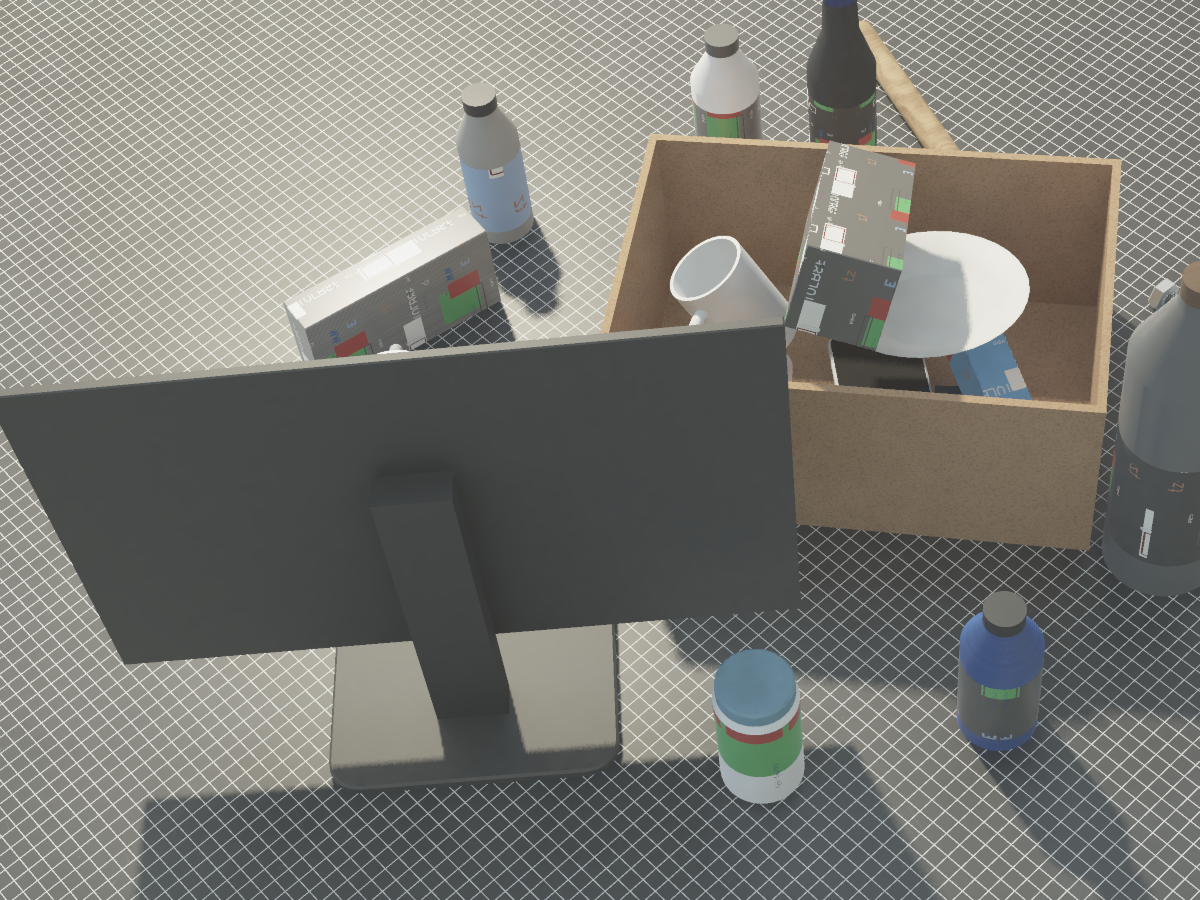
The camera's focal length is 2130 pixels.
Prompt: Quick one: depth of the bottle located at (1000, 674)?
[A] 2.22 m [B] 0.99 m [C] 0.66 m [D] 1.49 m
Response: D

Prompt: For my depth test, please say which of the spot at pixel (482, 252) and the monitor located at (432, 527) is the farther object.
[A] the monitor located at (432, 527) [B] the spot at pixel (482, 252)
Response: B

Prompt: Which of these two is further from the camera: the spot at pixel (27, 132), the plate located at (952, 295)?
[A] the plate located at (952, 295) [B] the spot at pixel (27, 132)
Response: B

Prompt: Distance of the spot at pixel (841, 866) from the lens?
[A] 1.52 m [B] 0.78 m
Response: A

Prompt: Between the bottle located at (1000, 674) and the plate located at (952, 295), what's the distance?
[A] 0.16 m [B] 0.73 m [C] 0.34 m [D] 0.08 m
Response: C

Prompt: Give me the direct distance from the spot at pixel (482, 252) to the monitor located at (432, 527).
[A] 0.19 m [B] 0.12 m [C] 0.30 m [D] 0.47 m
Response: D

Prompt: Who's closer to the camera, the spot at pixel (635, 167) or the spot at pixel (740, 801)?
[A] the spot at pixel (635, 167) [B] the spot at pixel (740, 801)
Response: B

